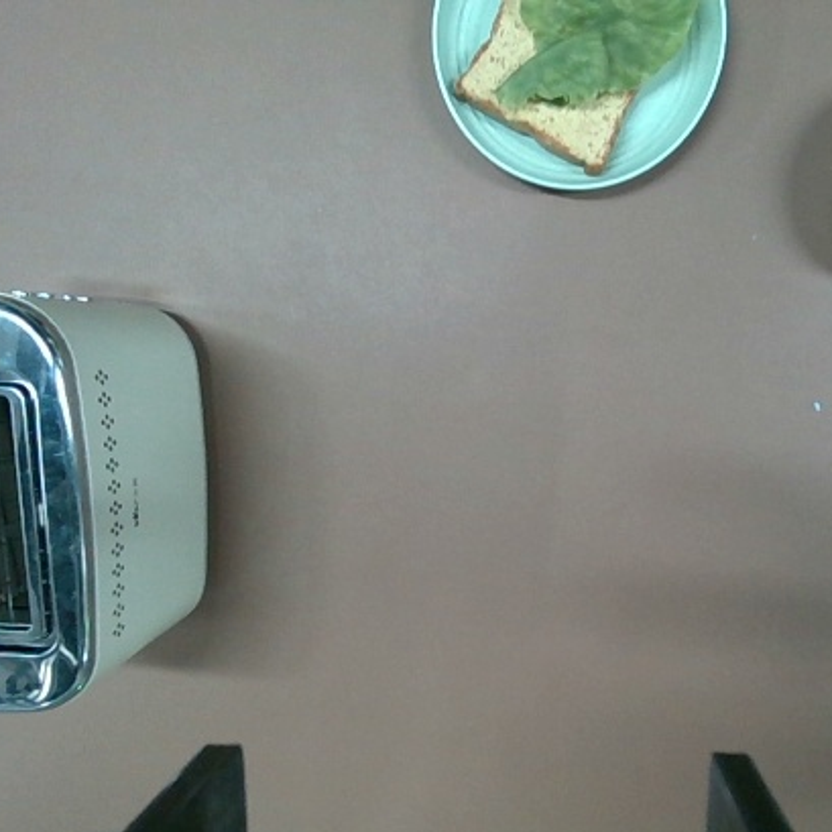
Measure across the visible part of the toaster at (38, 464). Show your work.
Actual span ≈ 24.9 cm
Edges: (38, 293), (38, 708)
Span in pixels = 708 - 293 = 415 px
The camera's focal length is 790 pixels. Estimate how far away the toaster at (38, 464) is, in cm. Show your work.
Distance = focal length * actual span / span in pixels = 790 * 24.9 / 415 = 47.4 cm
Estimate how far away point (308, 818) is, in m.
0.674
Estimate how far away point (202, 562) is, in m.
0.608
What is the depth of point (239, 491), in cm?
62.1
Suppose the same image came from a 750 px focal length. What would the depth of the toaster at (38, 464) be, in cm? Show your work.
Distance = focal length * actual span / span in pixels = 750 * 24.9 / 415 = 45.0 cm
